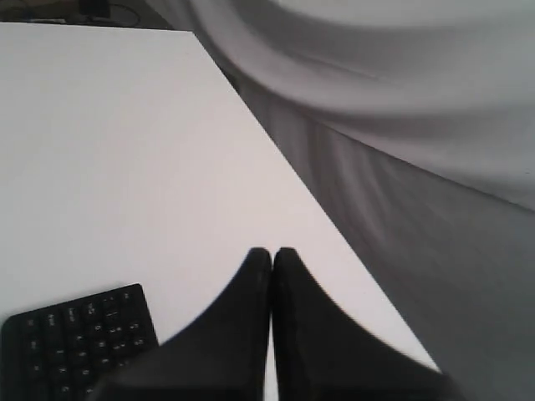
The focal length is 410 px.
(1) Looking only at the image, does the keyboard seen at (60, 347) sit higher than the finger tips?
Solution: No
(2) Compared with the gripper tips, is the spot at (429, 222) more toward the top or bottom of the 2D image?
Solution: Top
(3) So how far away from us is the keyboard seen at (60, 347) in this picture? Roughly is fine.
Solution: 0.42 m
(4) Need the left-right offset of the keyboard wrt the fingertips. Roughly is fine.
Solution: Left: 0.21 m
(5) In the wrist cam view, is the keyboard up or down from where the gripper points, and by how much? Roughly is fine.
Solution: Down: 0.23 m
